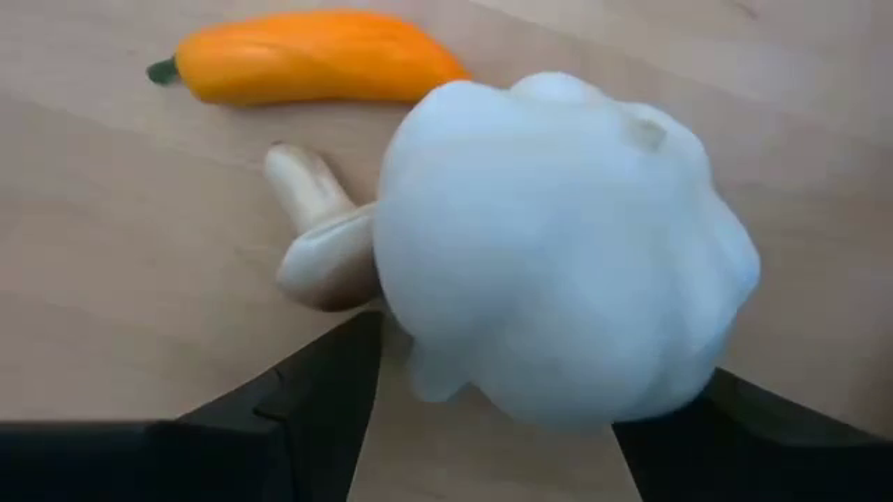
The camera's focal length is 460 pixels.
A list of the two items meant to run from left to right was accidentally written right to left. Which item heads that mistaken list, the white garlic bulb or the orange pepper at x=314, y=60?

the white garlic bulb

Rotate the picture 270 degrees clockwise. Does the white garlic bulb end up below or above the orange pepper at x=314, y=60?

above

